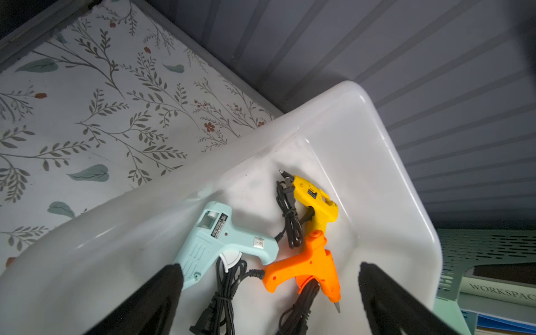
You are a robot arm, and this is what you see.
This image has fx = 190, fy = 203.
**my fingertips and the box seen at (361, 122): how far apart? Tell me briefly.**
The box seen at (361, 122) is 26.3 cm away.

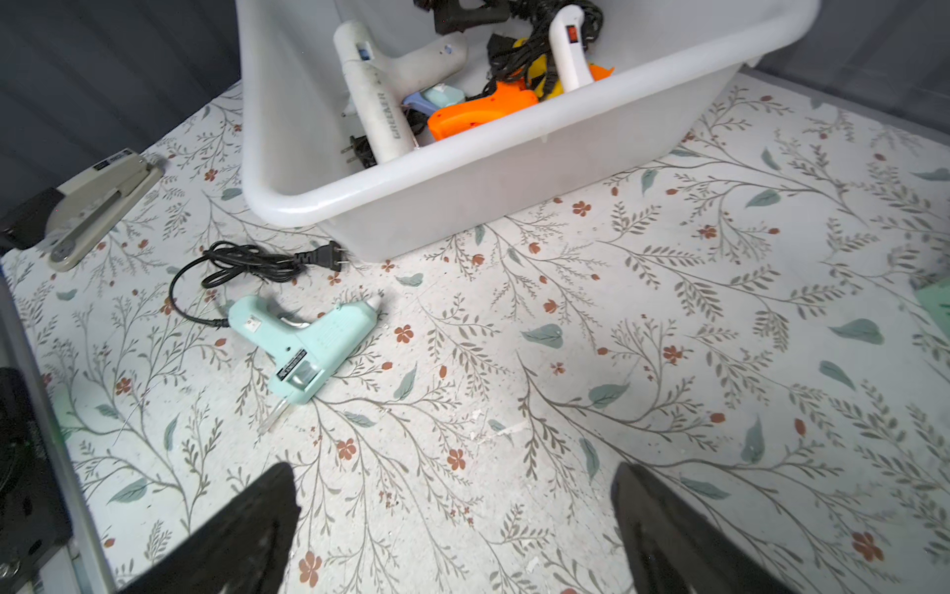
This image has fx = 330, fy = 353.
**my fingertips and the storage box seen at (514, 196): how far apart? Tell me briefly.**
The storage box seen at (514, 196) is 23.8 cm away.

